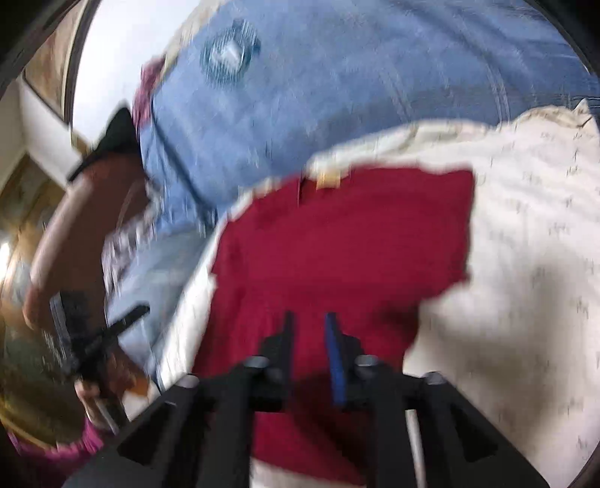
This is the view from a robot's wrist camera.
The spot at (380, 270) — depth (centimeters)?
around 20 centimeters
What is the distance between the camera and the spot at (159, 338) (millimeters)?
around 470 millimeters
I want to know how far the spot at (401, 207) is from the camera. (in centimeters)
around 21 centimeters
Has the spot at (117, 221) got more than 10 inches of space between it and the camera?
yes
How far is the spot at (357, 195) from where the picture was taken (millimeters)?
around 262 millimeters
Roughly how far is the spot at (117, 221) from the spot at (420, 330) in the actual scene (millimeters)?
around 916 millimeters
